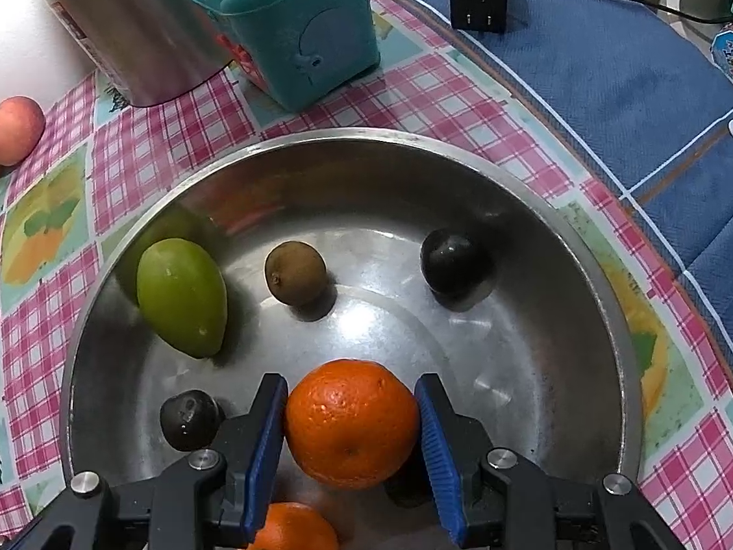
<question>Which way, left or right in the camera view, would the green mango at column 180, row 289 need to slide to close the horizontal gap with the brown kiwi-like fruit at column 296, row 271?</question>
<answer>Right.</answer>
<question>To shift the view from the green mango toward the brown kiwi-like fruit at column 296, row 271, should the camera pan left or right?</question>
<answer>Right.</answer>
<question>If I push the steel bowl at column 534, row 356 from its right side, will it move toward the centre or away from the centre of the photo?</question>
<answer>Toward the centre.</answer>
